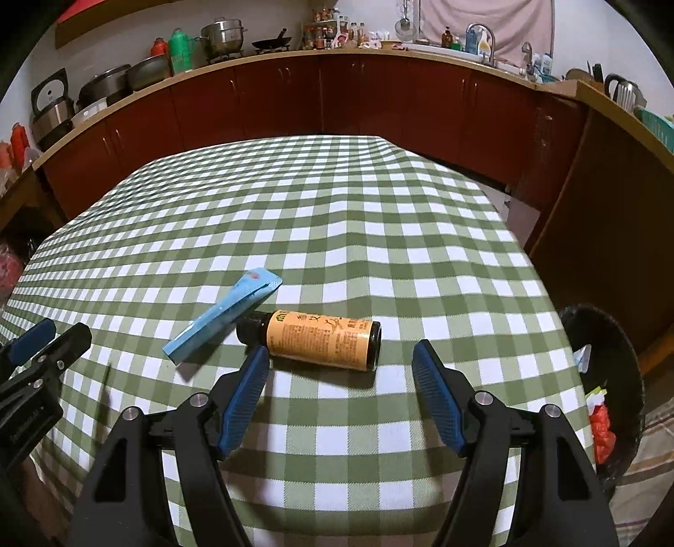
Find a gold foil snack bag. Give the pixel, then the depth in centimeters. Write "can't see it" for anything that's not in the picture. can't see it
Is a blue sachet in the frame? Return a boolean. true
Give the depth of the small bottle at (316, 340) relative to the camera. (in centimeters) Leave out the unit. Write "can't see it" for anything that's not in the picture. 11.1
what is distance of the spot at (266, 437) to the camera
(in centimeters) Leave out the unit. 10.3
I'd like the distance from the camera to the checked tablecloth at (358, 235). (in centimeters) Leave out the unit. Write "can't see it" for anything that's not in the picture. 18.2
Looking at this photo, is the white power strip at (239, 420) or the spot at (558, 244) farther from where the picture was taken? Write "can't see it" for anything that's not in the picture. can't see it
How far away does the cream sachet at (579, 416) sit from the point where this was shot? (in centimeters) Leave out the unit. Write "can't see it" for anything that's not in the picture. can't see it
